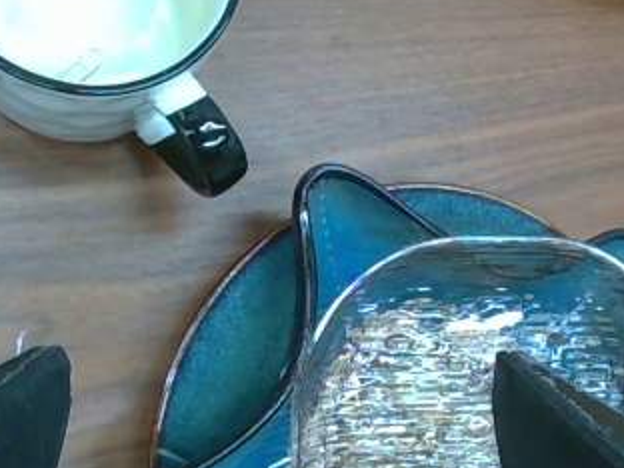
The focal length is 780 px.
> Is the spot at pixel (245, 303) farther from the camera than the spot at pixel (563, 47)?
no
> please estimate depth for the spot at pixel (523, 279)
around 281 millimetres
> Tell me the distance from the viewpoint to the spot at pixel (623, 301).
around 283 millimetres
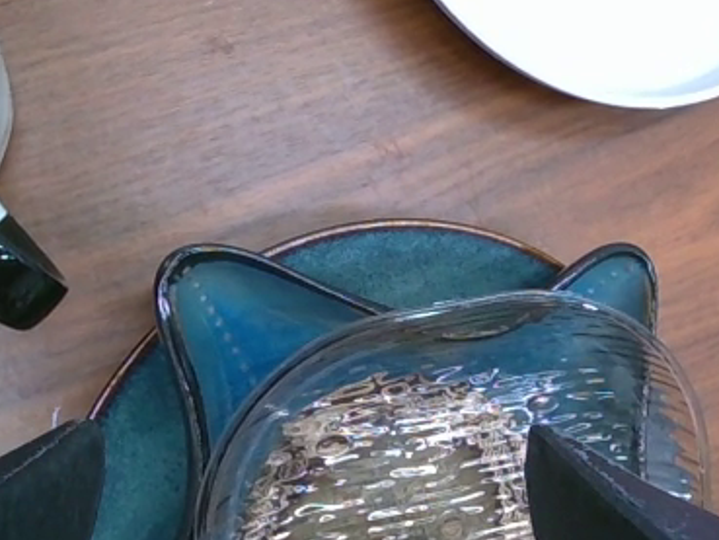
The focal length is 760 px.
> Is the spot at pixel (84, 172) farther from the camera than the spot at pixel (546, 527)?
yes
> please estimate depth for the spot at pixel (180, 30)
around 239 millimetres
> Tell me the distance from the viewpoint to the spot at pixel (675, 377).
around 214 millimetres
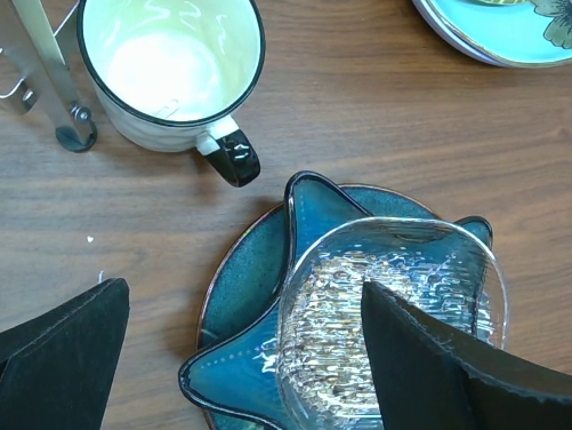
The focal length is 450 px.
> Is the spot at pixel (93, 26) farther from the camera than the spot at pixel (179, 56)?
no
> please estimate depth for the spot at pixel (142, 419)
around 273 millimetres
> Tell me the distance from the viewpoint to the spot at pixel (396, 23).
around 347 millimetres
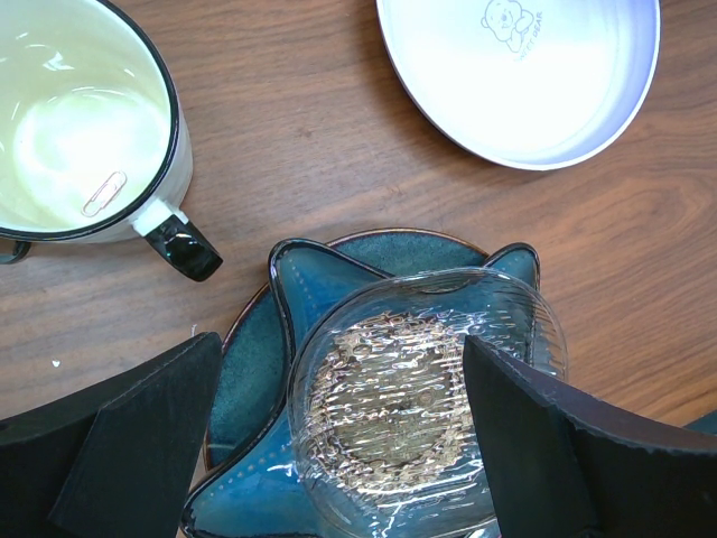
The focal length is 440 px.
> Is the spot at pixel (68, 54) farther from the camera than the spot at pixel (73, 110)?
no
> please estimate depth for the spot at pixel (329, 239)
around 259 millimetres
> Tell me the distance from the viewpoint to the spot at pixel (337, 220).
around 260 millimetres
